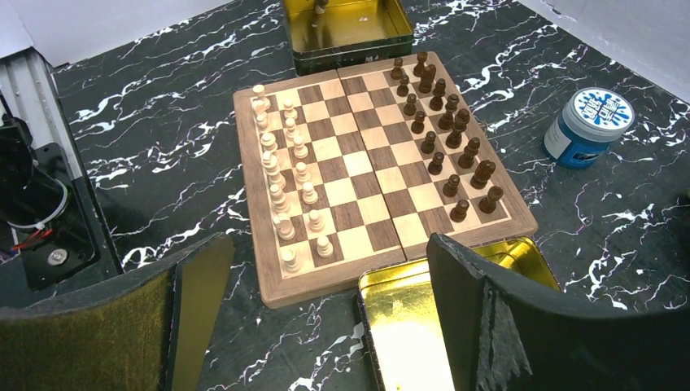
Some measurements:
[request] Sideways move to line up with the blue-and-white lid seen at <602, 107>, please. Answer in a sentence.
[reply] I'd say 28.8 cm right.
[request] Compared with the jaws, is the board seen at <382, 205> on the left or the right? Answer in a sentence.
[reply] The answer is right.
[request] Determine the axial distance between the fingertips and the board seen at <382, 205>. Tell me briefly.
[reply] Still 15.3 cm.
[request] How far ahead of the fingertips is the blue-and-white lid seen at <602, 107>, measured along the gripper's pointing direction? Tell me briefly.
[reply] 23.1 cm from the fingertips.
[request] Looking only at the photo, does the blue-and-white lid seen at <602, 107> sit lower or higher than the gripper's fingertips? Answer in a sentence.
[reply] The blue-and-white lid seen at <602, 107> is higher in the photo.
